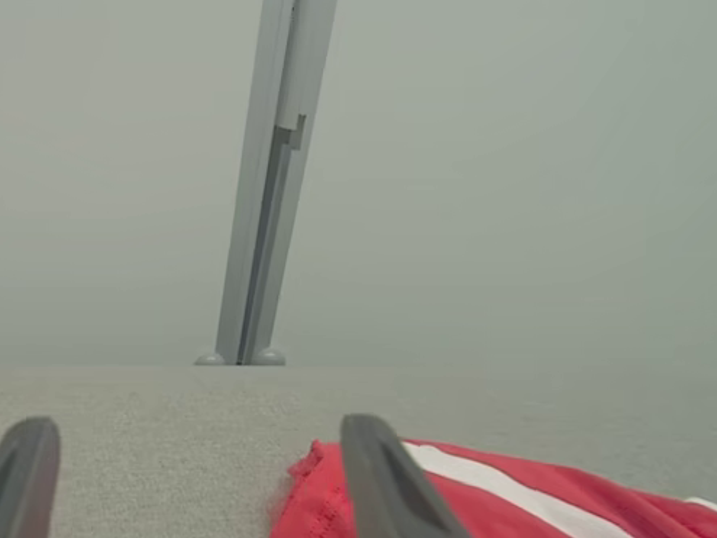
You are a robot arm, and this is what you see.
Q1. How long would a straight line from the point at [271, 537] to the point at [173, 374] be?
a) 192 mm
b) 115 mm
A1. a) 192 mm

Q2. Between the point at [306, 360] and the point at [581, 525], what's the distance?
a) 886 mm
b) 568 mm
A2. b) 568 mm

Q3. Tell me which of the point at [271, 537] and the point at [375, 13] sits nearer to the lens.
a) the point at [271, 537]
b) the point at [375, 13]
A3. a) the point at [271, 537]

Q4. I need the actual distance from the point at [102, 505] to the point at [430, 65], not the on-screen one.
a) 3636 mm
b) 601 mm
c) 1996 mm
d) 1096 mm
A4. b) 601 mm

Q5. What's the range from the camera to the point at [102, 505]?
a) 58 mm
b) 169 mm
c) 99 mm
d) 289 mm
A5. d) 289 mm

Q6. By how much does the camera's distance to the point at [430, 65] exceed its distance to the point at [173, 374]?
a) 334 mm
b) 223 mm
c) 755 mm
d) 502 mm
A6. a) 334 mm

